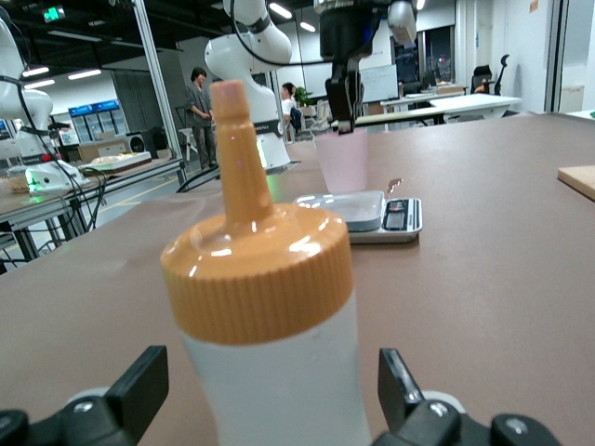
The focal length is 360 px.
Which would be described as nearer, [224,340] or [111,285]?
[224,340]

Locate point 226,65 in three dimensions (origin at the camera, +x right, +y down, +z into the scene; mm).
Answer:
(-216, -469, 1055)

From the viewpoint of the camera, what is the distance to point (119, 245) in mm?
623

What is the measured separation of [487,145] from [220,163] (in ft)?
3.540

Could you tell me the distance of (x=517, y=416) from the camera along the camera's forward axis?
97 millimetres

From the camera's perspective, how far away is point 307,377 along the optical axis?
0.116m

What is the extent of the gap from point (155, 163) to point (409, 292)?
5.852ft

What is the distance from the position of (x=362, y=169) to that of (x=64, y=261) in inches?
19.85

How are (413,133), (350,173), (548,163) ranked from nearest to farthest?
(350,173)
(548,163)
(413,133)

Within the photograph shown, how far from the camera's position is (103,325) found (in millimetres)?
376

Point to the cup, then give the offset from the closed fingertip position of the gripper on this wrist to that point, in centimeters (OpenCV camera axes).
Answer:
(343,161), offset (7.6, -15.5, 37.6)

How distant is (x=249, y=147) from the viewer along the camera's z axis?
4.39 inches

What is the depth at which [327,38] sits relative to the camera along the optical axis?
1.613 feet

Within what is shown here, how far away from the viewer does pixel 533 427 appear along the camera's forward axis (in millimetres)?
93

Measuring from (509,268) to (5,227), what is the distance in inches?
57.04

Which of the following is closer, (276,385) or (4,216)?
(276,385)

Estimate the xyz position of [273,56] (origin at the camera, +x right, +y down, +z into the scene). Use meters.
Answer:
(-0.077, -0.500, 1.062)

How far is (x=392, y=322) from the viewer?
31.0cm
